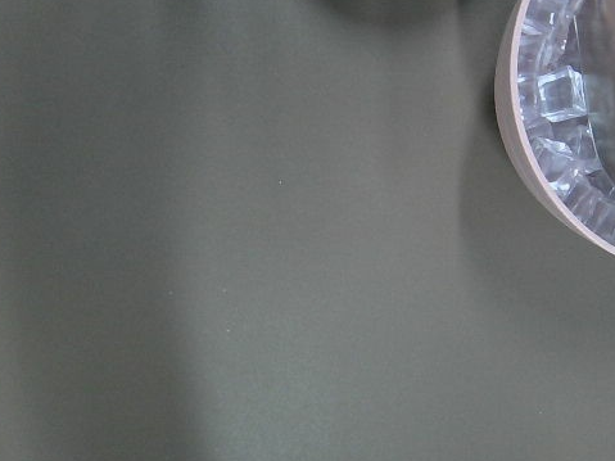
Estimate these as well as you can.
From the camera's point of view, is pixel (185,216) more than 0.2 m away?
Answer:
Yes
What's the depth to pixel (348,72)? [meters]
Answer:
0.367
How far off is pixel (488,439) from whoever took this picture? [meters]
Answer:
0.386
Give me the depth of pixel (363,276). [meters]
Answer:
0.375
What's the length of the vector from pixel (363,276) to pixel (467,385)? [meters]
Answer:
0.099
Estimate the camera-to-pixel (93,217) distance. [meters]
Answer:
0.362
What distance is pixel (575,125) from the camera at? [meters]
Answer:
0.315
